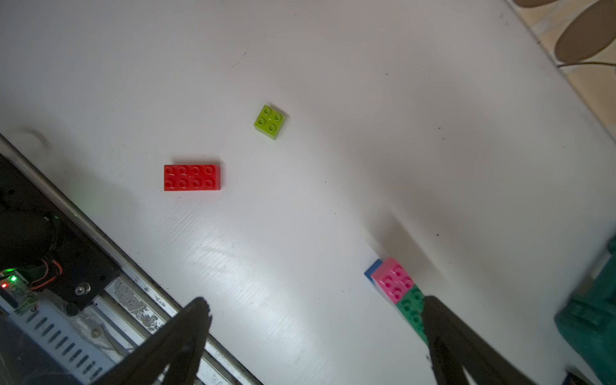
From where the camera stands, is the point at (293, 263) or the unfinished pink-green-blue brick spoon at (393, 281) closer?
The unfinished pink-green-blue brick spoon at (393, 281).

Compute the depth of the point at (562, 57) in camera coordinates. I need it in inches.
14.8 inches.

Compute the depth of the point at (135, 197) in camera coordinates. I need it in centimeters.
28.8 centimeters.

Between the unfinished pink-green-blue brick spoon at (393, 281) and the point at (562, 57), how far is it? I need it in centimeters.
48.2 centimeters.

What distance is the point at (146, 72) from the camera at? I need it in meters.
0.296 meters.

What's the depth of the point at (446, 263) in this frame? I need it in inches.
14.0 inches.

